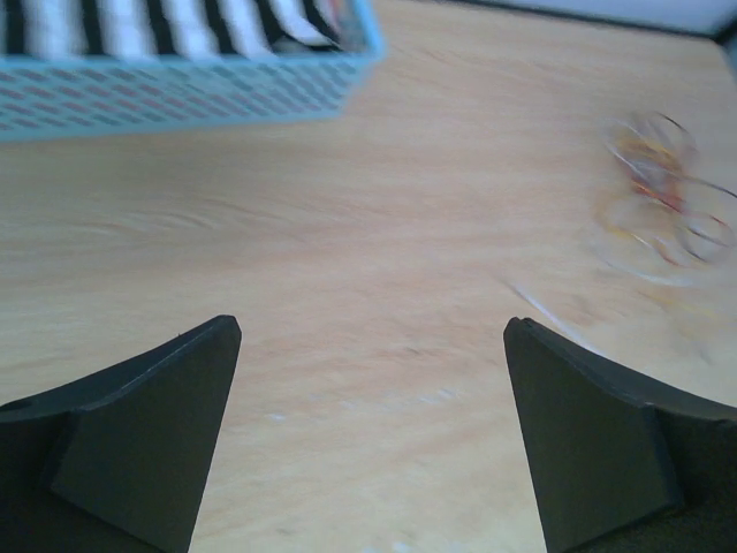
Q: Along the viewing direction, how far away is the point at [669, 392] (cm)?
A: Somewhere near 8.4 centimetres.
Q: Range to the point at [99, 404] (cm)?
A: It's 7.6 centimetres away.
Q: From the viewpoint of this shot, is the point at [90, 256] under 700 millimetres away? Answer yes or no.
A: Yes.
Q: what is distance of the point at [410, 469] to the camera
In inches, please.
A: Its depth is about 13.2 inches.
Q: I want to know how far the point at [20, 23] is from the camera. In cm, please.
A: Depth: 25.6 centimetres.
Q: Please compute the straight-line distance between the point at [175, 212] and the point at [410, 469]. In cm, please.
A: Somewhere around 25.5 centimetres.
